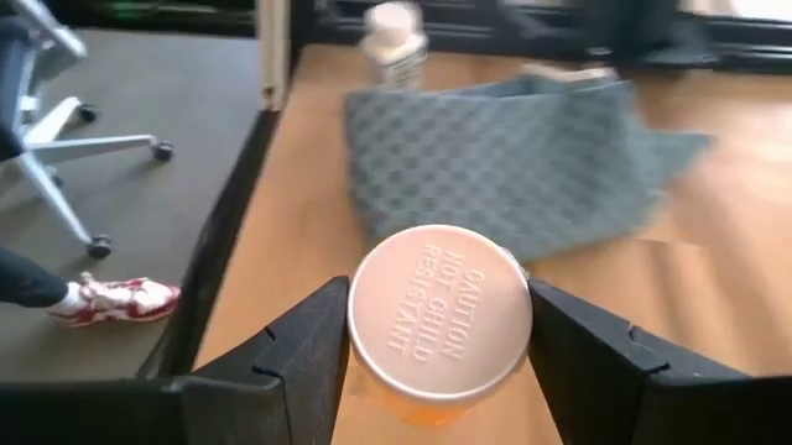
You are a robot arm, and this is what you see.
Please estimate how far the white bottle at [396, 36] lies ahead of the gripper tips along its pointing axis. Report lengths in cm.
26.3 centimeters.
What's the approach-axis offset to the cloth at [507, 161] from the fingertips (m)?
0.194 meters.
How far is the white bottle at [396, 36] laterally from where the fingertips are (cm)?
Left: 1.6 centimeters.
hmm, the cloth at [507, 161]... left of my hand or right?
Right.
